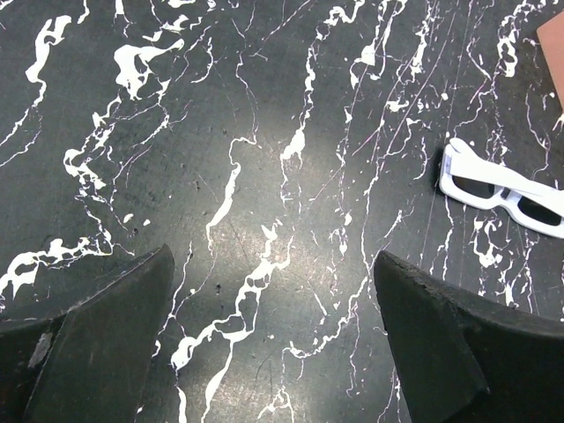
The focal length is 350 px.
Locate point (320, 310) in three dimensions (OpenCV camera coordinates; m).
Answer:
(0.032, 0.069, 0.245)

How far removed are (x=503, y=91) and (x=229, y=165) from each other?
0.280 metres

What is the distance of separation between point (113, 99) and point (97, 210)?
0.075 metres

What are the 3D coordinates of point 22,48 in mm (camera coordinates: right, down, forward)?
(-162, -106, 218)

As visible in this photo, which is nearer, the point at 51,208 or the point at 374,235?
the point at 51,208

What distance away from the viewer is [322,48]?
28.1 centimetres

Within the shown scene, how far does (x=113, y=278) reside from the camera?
105 millimetres

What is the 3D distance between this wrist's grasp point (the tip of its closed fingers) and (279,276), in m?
0.095

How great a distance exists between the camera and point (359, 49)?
0.954ft

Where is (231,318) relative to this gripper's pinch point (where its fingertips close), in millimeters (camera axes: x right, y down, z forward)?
(-27, 50, 79)

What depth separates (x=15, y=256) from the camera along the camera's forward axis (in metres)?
0.200

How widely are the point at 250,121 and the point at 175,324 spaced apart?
0.149 metres

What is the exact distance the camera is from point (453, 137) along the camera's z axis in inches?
11.95

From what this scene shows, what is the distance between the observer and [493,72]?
33.0 centimetres

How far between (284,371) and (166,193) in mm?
143

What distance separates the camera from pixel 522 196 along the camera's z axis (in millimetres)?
305

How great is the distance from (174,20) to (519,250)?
343 millimetres

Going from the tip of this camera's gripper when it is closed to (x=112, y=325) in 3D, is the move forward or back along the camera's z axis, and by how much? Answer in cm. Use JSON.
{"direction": "back", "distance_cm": 5.4}

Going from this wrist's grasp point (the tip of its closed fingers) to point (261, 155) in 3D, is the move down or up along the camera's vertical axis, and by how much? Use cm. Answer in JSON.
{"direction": "up", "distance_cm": 6.1}

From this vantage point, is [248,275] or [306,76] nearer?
[248,275]

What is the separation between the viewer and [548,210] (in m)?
0.311

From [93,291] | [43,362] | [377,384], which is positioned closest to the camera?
[43,362]

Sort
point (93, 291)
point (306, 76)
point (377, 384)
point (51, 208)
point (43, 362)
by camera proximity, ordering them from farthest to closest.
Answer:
point (306, 76) → point (377, 384) → point (51, 208) → point (93, 291) → point (43, 362)

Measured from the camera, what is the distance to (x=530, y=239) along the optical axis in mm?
310

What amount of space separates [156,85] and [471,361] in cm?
23.9

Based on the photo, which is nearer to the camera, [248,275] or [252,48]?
[248,275]

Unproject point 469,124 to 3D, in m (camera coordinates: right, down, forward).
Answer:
(0.176, -0.081, 0.311)
